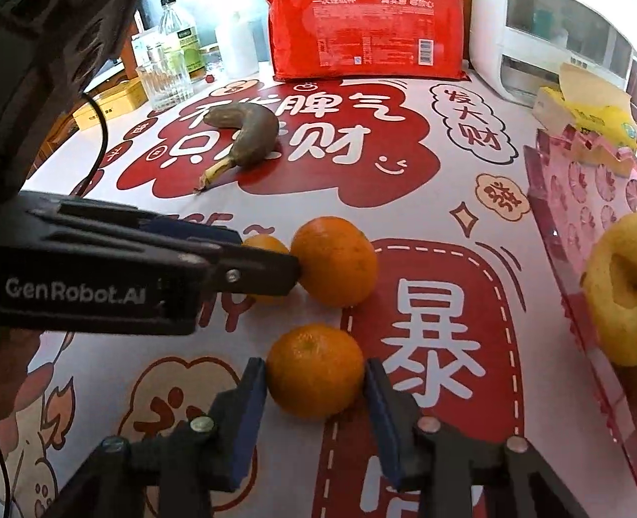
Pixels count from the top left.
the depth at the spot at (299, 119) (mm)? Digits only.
302

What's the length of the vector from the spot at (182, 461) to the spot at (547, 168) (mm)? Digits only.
198

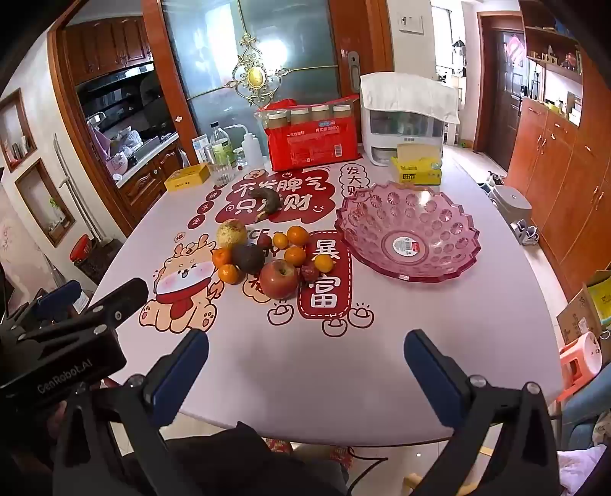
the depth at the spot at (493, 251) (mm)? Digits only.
393

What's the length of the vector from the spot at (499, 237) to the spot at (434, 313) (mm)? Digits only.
301

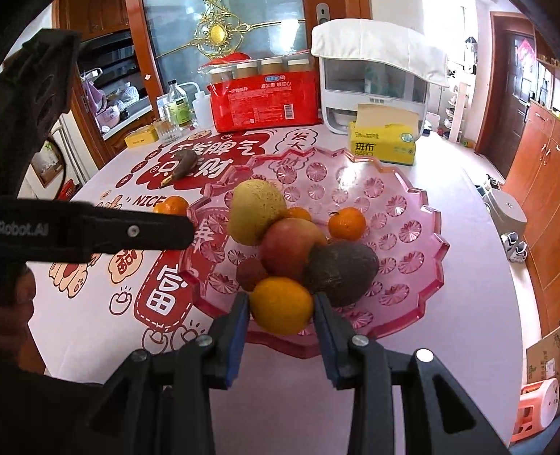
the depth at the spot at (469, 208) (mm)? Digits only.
288

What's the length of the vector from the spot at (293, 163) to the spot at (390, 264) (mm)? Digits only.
191

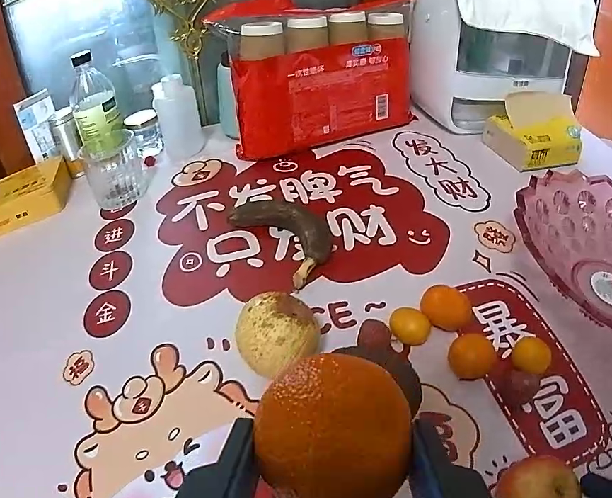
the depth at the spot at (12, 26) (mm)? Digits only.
535

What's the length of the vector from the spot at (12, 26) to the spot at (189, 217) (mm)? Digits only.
491

